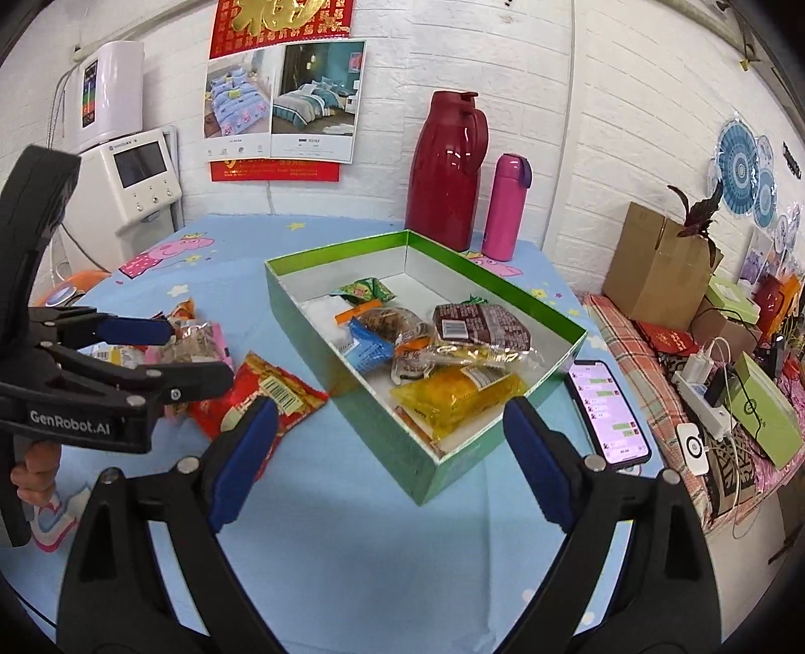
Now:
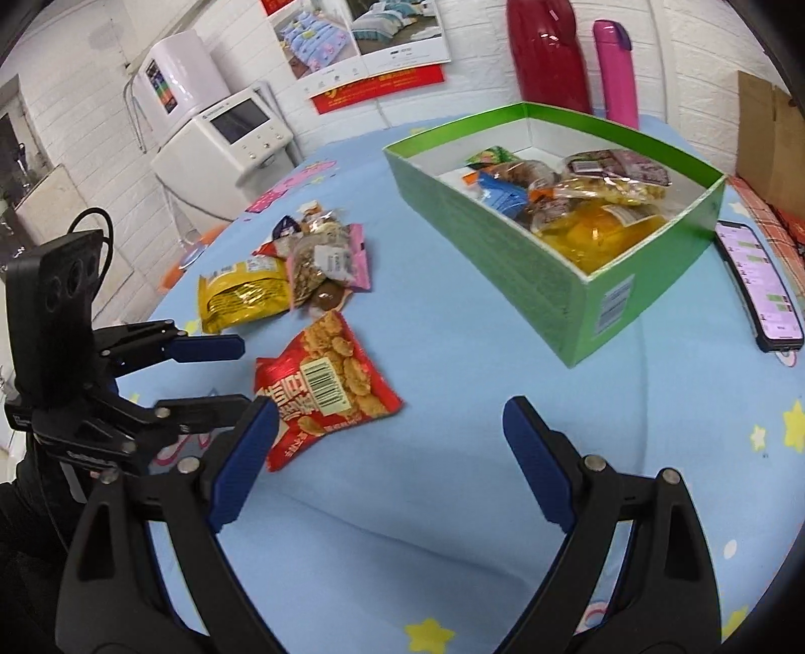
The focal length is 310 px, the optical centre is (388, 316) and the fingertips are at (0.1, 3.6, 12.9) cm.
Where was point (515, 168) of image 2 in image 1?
[386, 317]
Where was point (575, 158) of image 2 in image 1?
[445, 312]
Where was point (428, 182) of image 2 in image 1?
[301, 318]
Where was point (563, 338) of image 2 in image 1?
[414, 486]
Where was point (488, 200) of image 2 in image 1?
[357, 350]
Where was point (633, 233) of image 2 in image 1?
[485, 395]
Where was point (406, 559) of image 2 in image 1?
out of view
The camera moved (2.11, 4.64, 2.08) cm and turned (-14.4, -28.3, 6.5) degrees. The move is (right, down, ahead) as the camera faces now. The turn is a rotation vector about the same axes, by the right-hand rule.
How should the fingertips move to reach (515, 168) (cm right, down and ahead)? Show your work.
In image 1: (386, 317)
Lens distortion: too large to triangulate
Depth ≈ 21.4 cm
Right of the camera ≈ 10.2 cm
Down from the camera ≈ -11.9 cm
Offset = (right, down, depth) - fingertips = (10.2, -11.9, 21.4) - (0.1, 3.6, 12.9) = (10.1, -15.5, 8.5) cm
Between the fingers? no
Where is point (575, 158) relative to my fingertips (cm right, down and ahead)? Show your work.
In image 1: (445, 312)
Lens distortion: too large to triangulate
Depth ≈ 18.8 cm
Right of the camera ≈ 14.7 cm
Down from the camera ≈ -12.5 cm
Offset = (right, down, depth) - fingertips = (14.7, -12.5, 18.8) - (0.1, 3.6, 12.9) = (14.6, -16.1, 5.9) cm
Between the fingers? no
